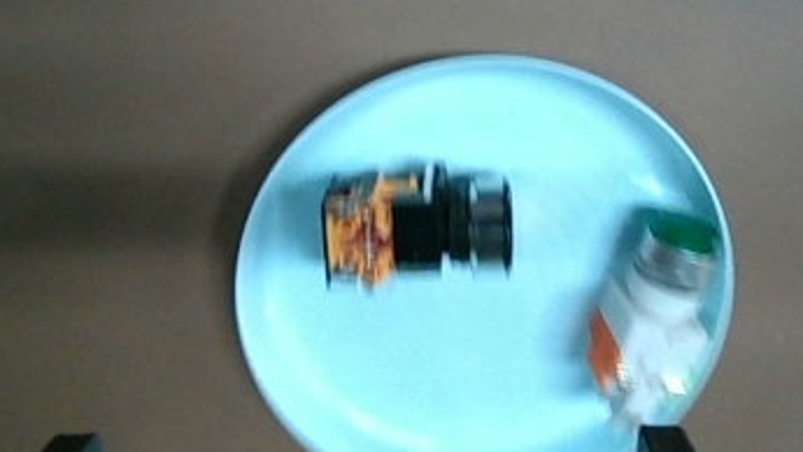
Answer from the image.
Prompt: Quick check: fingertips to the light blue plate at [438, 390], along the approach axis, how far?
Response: 18.7 centimetres

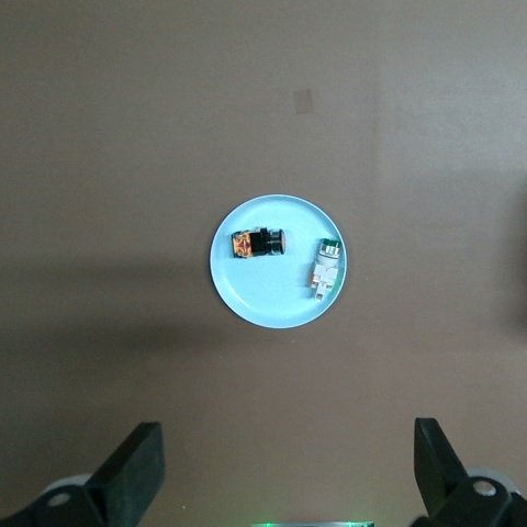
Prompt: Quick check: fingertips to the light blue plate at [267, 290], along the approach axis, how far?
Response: 43.0 centimetres

